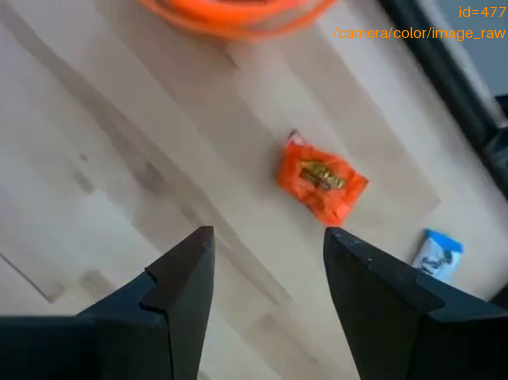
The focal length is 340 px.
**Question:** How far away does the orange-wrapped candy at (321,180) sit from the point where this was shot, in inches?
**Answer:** 10.9

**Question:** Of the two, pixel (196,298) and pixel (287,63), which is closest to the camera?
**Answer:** pixel (196,298)

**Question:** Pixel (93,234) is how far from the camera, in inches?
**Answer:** 10.3

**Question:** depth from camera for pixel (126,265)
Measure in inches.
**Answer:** 10.6

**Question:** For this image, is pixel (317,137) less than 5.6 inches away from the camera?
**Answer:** Nope.

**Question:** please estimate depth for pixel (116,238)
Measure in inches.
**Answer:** 10.5

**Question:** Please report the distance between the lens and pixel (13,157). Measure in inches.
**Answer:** 9.7

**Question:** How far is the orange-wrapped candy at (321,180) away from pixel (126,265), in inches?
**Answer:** 6.7

